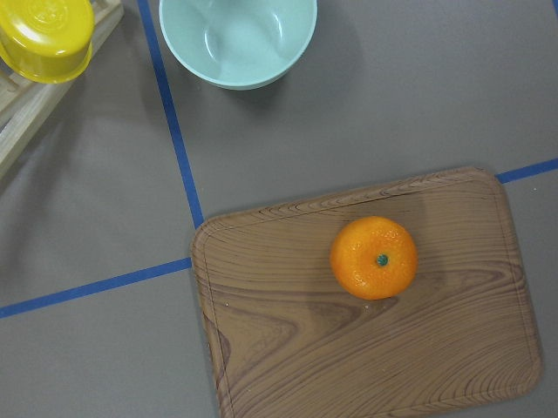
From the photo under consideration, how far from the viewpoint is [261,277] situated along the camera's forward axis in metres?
0.375

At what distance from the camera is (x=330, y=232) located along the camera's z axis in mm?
378

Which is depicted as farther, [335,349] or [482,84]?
[482,84]

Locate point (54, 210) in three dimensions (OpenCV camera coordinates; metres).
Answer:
(-0.219, -0.001, 0.395)

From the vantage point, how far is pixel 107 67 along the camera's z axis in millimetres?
404

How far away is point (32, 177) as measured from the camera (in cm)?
39.7

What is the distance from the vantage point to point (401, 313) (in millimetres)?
369

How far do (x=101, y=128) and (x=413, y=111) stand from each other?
0.308m

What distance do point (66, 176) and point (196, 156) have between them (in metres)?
0.129

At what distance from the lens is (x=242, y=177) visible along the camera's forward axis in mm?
396

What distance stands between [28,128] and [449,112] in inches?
16.02

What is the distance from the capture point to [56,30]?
1.010 feet

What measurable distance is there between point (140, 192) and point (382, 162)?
0.237 m

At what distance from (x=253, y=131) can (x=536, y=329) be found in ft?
1.076

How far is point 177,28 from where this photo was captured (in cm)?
36.1

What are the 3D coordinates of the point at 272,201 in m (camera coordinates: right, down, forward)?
(-0.007, -0.010, 0.394)

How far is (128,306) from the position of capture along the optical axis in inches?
15.24

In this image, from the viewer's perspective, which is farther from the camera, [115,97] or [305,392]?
[115,97]

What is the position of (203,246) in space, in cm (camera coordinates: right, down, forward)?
(-7.1, 3.3, 38.0)

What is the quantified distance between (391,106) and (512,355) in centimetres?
25.8

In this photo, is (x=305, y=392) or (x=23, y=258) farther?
(x=23, y=258)
